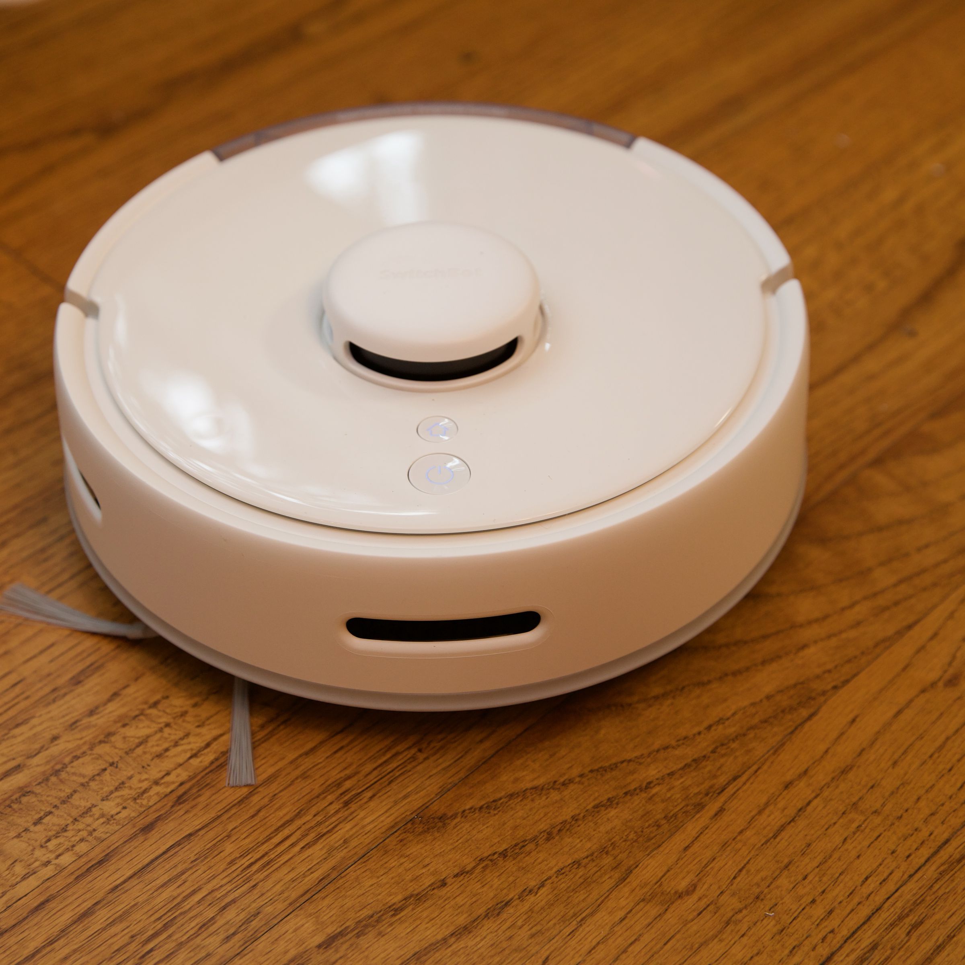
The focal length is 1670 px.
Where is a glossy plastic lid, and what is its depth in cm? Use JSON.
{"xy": [471, 284], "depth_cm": 54.6}
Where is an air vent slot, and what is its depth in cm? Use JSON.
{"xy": [442, 627], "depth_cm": 52.3}
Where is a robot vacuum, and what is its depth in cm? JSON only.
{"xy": [432, 405], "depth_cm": 53.8}
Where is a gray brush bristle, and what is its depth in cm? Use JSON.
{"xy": [240, 739], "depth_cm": 54.1}
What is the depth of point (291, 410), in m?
0.534
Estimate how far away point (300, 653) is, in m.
0.517
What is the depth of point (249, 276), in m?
0.578
